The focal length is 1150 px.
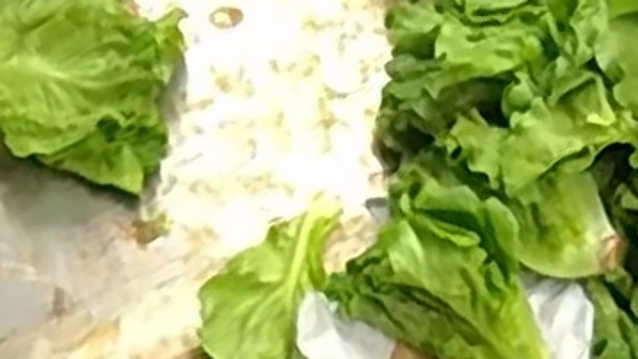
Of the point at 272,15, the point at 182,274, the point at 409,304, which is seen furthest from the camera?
the point at 272,15

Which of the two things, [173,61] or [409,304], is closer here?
[409,304]

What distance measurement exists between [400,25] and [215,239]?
12.6 centimetres

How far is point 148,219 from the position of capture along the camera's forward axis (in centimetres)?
52.5

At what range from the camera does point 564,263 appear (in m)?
0.486

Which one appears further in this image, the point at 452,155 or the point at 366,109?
the point at 366,109

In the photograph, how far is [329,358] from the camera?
1.532 ft

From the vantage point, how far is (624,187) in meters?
0.472

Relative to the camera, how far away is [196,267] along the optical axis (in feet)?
1.676

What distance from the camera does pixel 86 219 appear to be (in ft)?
1.727

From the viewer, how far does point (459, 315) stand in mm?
452

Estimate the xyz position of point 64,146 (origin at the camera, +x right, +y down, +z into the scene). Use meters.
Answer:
(-0.113, -0.015, 0.518)

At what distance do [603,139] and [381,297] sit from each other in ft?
0.359

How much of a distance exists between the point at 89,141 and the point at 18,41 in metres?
0.062

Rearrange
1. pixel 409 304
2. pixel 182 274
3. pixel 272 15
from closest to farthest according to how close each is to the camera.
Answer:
pixel 409 304 < pixel 182 274 < pixel 272 15

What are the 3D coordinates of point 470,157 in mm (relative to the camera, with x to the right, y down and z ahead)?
(62, -9, 471)

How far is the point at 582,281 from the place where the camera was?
490mm

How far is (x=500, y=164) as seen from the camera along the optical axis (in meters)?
0.467

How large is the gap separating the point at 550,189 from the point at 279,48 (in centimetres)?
17.2

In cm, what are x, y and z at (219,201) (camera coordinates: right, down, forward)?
(-4.5, 1.0, 53.0)

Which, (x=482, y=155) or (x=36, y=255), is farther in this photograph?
(x=36, y=255)

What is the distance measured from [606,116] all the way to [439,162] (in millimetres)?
78

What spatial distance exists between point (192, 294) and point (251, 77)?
120 mm
